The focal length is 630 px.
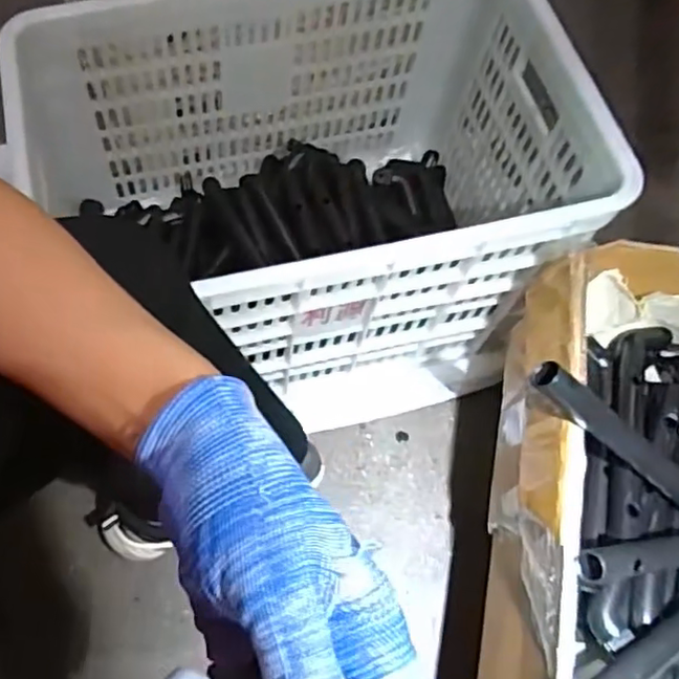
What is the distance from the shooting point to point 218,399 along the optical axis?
21.5 cm

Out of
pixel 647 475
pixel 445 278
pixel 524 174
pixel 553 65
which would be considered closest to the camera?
pixel 647 475

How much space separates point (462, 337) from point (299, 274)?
323 mm

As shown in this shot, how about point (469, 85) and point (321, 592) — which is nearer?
point (321, 592)

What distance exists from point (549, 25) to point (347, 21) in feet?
0.715

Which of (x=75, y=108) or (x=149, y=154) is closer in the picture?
(x=75, y=108)

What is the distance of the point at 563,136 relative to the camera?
69.4 centimetres

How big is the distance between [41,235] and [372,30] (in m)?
0.634

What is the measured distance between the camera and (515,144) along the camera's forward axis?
79.7 centimetres

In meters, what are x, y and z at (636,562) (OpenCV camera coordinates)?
(0.208, 0.162, 0.483)

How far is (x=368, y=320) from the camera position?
27.21 inches

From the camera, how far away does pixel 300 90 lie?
2.816 ft

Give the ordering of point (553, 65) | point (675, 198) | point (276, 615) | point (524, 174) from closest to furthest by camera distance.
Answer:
1. point (276, 615)
2. point (553, 65)
3. point (524, 174)
4. point (675, 198)

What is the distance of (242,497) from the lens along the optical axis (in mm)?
189

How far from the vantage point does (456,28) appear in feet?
2.703

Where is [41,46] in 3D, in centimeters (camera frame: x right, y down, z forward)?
(-32.1, -31.2, 66.5)

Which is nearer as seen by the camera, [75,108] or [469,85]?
[75,108]

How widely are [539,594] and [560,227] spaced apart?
314 mm

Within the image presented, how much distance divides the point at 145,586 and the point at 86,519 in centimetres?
10.9

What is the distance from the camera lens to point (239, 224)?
2.615ft

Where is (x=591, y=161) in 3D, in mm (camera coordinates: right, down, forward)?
(233, -165, 679)

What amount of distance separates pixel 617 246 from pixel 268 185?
38.4 centimetres

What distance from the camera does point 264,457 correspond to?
7.88 inches
